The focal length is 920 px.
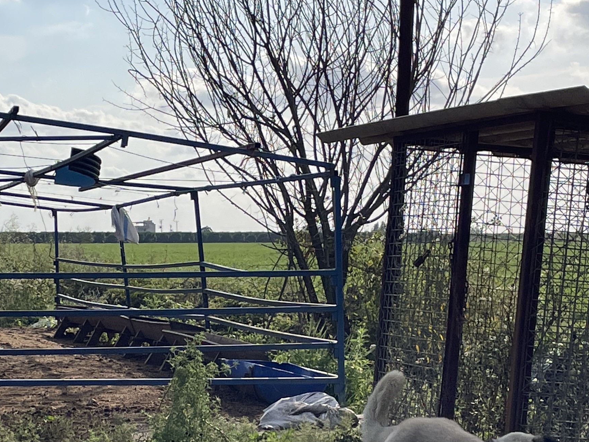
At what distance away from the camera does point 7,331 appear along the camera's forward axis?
16.0 metres

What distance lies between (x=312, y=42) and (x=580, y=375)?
312 inches

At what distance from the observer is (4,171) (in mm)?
8542

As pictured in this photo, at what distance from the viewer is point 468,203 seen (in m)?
5.90

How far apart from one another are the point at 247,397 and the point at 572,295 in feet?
18.5

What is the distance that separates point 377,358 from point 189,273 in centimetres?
492

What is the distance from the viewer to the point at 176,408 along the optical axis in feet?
22.6

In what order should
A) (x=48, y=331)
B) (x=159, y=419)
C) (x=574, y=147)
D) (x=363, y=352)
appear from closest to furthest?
(x=574, y=147), (x=159, y=419), (x=363, y=352), (x=48, y=331)

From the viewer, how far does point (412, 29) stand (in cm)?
1000

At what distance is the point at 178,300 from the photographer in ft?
59.6

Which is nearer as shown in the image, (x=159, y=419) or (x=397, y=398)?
(x=397, y=398)

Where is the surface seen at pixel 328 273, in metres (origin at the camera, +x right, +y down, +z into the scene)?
(0.34, 0.56, 9.74)

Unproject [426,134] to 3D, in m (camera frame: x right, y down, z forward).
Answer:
(0.84, -0.55, 6.26)

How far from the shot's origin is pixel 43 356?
12.5 m

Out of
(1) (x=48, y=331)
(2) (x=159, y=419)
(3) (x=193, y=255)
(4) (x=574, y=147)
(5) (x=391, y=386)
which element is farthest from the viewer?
(3) (x=193, y=255)

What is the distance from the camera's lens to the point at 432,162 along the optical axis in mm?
6816

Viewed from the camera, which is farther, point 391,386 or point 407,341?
point 407,341

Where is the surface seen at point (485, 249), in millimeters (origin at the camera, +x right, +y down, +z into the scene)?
(1232, 200, 6267)

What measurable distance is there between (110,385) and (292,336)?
2.04 m

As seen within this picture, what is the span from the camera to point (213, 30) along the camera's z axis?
13.1m

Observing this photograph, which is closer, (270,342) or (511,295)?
(511,295)

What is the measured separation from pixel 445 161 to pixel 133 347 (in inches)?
245

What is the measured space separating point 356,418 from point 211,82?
21.3 ft
